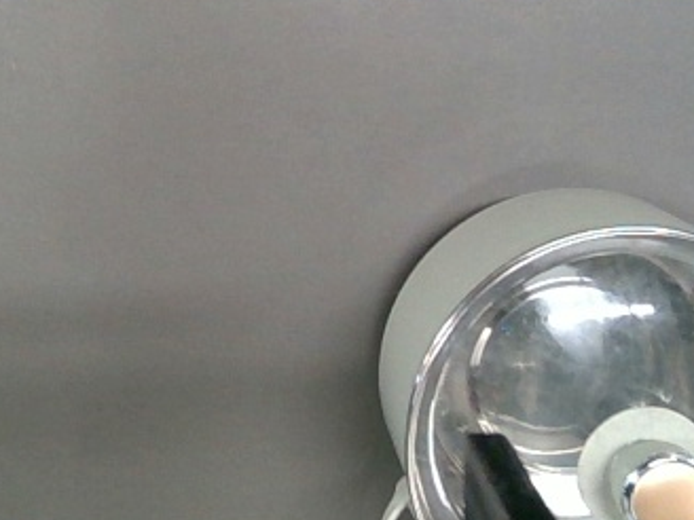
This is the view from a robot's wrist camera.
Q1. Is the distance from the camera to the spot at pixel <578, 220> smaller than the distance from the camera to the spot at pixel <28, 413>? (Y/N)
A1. Y

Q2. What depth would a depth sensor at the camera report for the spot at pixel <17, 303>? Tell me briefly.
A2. Estimated at 56.4 cm.

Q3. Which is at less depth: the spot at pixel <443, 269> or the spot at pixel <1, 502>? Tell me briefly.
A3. I'd say the spot at pixel <443, 269>.

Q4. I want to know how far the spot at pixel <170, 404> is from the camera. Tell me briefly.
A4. Its depth is about 59.0 cm.

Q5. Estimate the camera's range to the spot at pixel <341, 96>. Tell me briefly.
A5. Looks like 55.1 cm.

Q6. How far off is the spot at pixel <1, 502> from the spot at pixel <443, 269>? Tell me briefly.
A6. Around 36.6 cm, point to point.

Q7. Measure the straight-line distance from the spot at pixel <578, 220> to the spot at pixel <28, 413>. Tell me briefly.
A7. About 39.8 cm apart.

